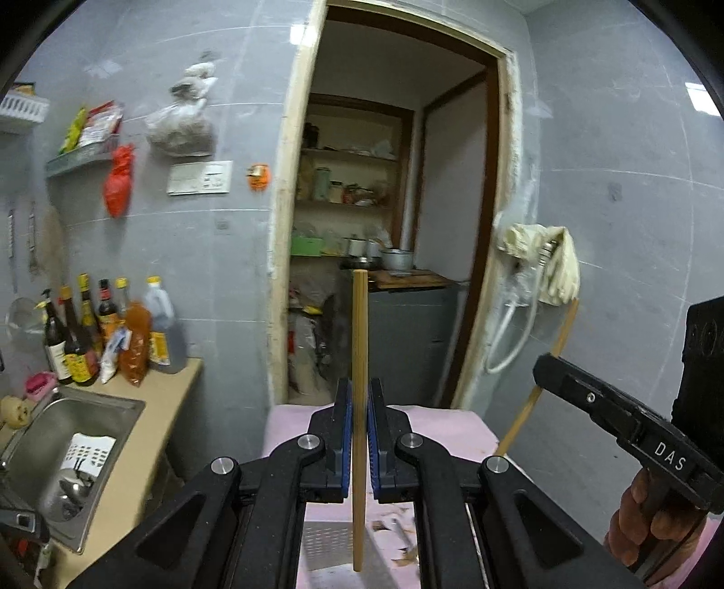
Query: What depth would a depth sensor at the camera report for point [320, 264]?
Result: 2.1 metres
Query: Report the depth value at point [197, 405].
Result: 0.8 metres
Query: Estimate depth: point [441, 322].
Result: 1.3 metres
Query: Please report the distance between the lens and point [418, 329].
Result: 1.3 metres
